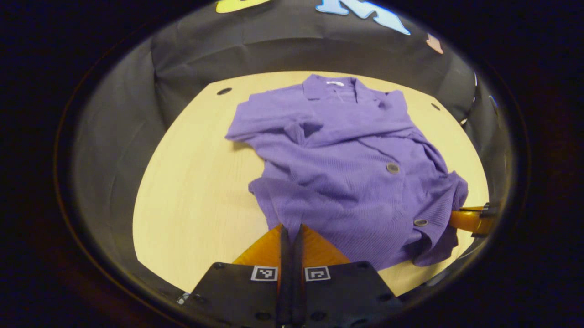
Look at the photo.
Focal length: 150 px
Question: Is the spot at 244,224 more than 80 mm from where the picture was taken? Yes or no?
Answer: yes

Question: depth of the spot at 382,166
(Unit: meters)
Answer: about 0.205 m

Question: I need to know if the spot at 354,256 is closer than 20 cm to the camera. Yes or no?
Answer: yes

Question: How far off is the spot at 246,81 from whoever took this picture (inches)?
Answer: about 18.4 in

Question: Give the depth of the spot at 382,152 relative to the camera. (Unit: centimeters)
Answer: about 22.0 cm

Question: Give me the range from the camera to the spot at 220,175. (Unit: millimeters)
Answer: about 230 mm

